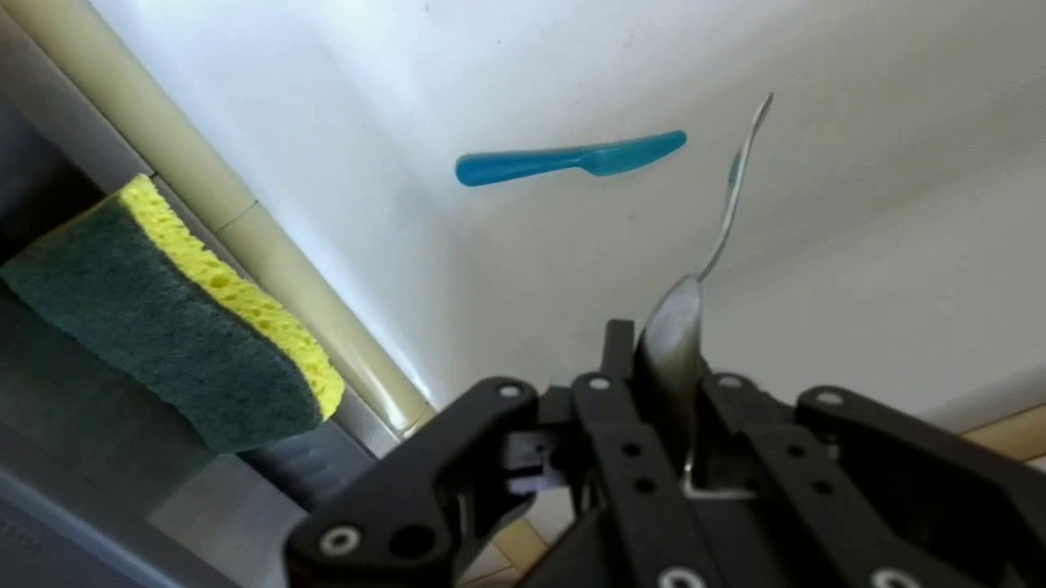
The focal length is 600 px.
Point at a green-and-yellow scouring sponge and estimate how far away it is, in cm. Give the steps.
Position in the image: (164, 327)
Edge pixels: (67, 222), (292, 436)
Apparent span = √((292 − 67)² + (436 − 222)²) = 311 px
Real span ≈ 11.4 cm
Depth = focal length × real span / apparent span = 600 × 11.4 / 311 = 22.0 cm
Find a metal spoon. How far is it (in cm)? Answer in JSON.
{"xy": [681, 314], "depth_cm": 13.9}
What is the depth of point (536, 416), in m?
0.117
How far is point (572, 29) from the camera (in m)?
0.411
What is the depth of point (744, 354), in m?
0.552
